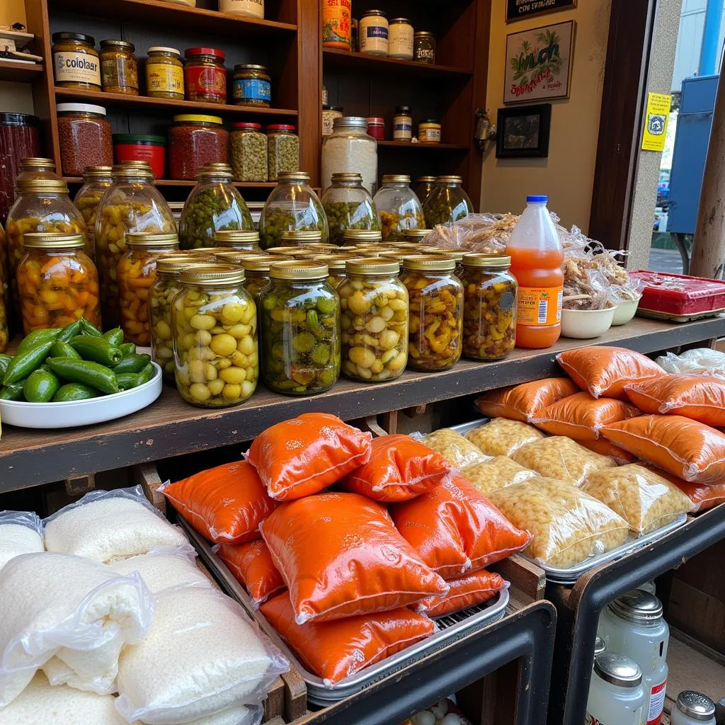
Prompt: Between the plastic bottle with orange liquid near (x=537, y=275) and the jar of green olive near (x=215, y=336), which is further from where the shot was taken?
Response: the plastic bottle with orange liquid

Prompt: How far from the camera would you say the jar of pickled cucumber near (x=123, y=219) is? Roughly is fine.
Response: roughly 1428 mm

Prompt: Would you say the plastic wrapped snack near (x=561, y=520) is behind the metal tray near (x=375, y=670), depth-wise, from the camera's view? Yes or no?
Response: yes

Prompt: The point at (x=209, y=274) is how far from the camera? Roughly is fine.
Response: roughly 1168 mm

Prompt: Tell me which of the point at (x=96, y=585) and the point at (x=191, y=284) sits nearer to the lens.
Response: the point at (x=96, y=585)

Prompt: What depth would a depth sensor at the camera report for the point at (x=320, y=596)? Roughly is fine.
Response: roughly 968 mm

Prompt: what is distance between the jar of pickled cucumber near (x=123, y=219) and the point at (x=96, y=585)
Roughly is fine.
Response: roughly 668 mm

